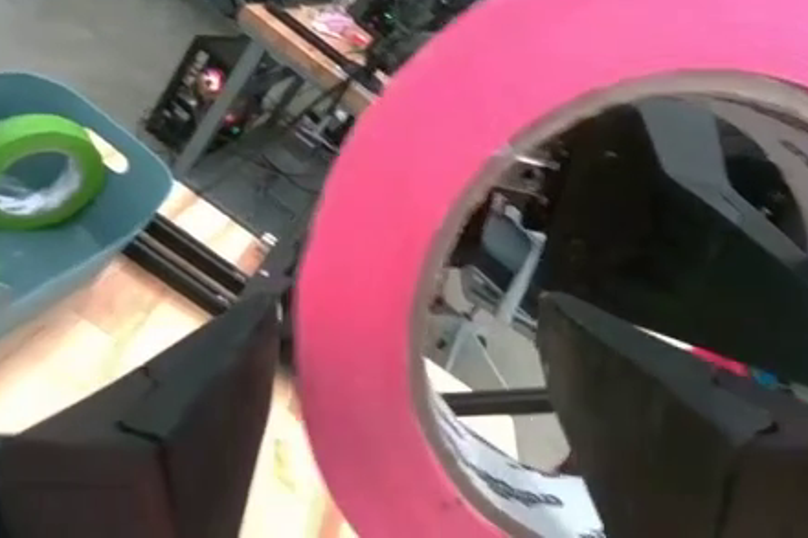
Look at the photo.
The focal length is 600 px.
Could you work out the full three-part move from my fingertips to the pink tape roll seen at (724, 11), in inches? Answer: right 1.6, up 2.1, back 0.4
